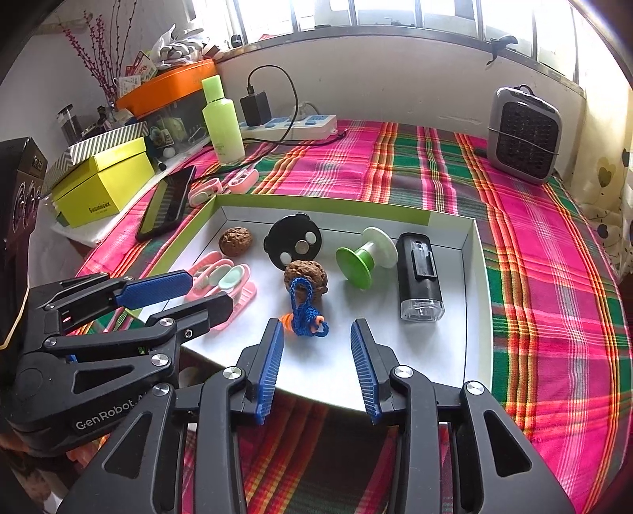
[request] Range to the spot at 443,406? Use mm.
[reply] From the lens, the spot at 443,406 is about 64mm away.
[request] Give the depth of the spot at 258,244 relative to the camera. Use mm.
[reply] In camera coordinates, the spot at 258,244 has a depth of 217mm.
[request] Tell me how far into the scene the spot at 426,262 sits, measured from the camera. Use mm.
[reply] The spot at 426,262 sits 153mm from the camera.
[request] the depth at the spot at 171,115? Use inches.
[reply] The estimated depth of the spot at 171,115 from the camera is 16.3in.
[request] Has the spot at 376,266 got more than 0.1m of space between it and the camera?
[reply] yes
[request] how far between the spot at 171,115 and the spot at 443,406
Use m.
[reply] The distance from the spot at 171,115 to the spot at 443,406 is 0.647m.
